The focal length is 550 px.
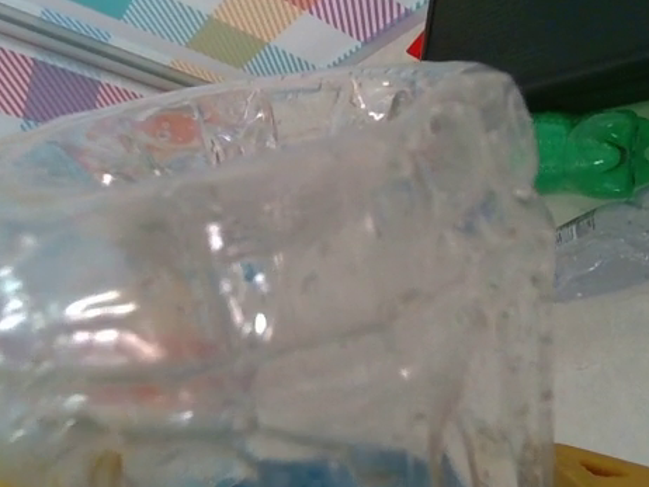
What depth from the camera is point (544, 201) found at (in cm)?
43.4

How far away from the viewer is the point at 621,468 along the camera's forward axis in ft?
0.259

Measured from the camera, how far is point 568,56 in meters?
0.376

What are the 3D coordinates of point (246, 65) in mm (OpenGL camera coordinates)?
(-113, 257, -805)

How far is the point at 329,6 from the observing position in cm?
66.9

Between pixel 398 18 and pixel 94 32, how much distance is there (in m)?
0.409

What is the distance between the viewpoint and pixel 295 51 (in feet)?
2.508

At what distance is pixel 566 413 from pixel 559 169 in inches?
6.80

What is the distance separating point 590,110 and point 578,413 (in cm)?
21.4

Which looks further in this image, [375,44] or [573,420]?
[375,44]

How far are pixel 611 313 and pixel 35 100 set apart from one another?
72.6 cm

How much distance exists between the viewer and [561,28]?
385 mm

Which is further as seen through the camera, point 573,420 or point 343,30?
point 343,30

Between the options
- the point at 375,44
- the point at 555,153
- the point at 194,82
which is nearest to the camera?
the point at 555,153

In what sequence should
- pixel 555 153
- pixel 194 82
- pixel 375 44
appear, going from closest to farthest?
pixel 555 153 < pixel 375 44 < pixel 194 82

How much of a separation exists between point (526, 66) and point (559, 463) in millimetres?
376

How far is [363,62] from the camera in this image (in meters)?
0.704

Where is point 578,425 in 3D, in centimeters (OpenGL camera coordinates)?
(17.7, -12.8, -38.2)

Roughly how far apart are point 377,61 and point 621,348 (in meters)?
0.446

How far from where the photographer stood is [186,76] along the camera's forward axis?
2.770 feet

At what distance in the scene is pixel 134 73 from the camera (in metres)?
0.803

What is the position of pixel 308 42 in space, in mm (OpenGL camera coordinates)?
(-22, 267, -745)

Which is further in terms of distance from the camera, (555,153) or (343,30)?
(343,30)
